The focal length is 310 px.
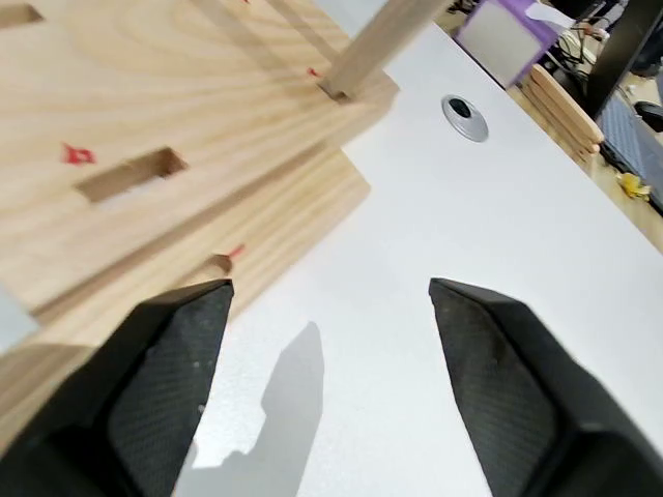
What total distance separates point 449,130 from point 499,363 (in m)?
0.274

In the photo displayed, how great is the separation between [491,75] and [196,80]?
39.2 cm

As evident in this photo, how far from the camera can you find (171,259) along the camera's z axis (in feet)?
0.384

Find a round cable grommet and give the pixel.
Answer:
(464,117)

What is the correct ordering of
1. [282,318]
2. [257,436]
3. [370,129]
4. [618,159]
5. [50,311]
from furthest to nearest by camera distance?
[618,159] > [370,129] > [282,318] > [257,436] > [50,311]

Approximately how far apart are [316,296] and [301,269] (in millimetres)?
16

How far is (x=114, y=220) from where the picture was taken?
0.364 ft

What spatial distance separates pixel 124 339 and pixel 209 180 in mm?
89

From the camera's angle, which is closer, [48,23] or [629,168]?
[48,23]

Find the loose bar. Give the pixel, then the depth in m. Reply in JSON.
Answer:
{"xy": [259, 223], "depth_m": 0.140}

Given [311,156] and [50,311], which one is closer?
[50,311]

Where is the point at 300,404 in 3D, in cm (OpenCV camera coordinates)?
(-1.3, 6.0, 13.7)

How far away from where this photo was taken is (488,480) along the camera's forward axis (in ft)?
0.223

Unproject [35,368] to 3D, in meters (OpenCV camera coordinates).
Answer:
(-0.086, 0.030, 0.090)

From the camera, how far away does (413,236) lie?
0.210 metres

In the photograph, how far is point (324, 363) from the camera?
14.9cm

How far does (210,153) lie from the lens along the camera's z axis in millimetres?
139

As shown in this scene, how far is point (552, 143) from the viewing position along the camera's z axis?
38.6 centimetres

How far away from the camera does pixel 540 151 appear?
358 mm
